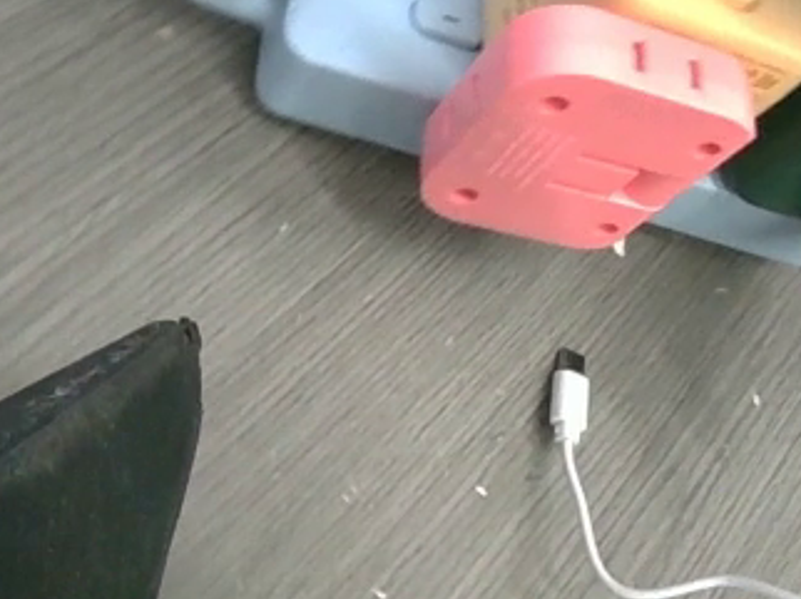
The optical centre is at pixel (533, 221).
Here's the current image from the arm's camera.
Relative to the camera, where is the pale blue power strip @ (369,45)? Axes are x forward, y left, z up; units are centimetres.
(24.4, 3.7, 4.0)
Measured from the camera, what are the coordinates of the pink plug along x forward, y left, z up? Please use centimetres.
(21.0, -1.3, 2.1)
